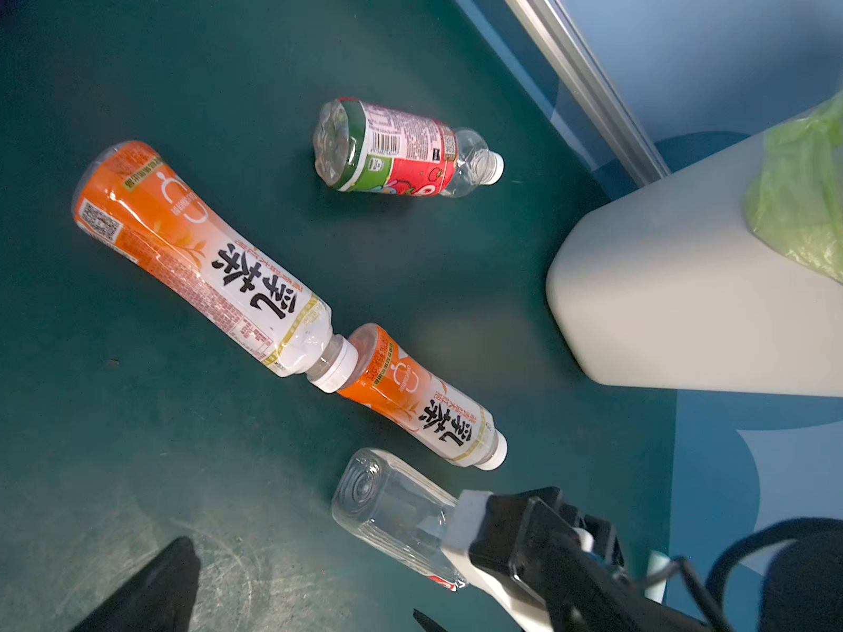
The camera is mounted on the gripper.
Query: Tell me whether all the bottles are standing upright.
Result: No, they're lying down.
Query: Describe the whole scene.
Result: Several plastic bottles lie on a dark green surface, two of them with orange and white labels and one with a red and green label. A pale bin with a light green bag over its rim sits at the right, next to a blue patterned wall or panel. Parts of the gripper show along the bottom edge.
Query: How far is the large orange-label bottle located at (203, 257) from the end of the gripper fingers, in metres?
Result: The large orange-label bottle located at (203, 257) is located 0.177 meters from the end effector's fingertips.
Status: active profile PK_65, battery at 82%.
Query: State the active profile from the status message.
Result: PK_65
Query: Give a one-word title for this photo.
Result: Bottles
